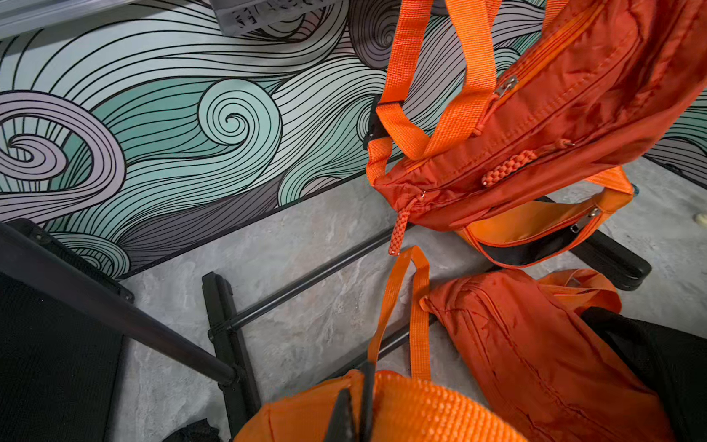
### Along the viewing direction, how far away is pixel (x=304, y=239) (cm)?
57.0

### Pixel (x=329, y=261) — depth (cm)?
52.5

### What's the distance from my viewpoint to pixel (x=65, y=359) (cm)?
36.7

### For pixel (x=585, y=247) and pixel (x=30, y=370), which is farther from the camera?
pixel (x=585, y=247)

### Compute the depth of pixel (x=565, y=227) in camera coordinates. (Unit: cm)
34.7

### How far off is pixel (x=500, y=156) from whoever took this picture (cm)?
28.9

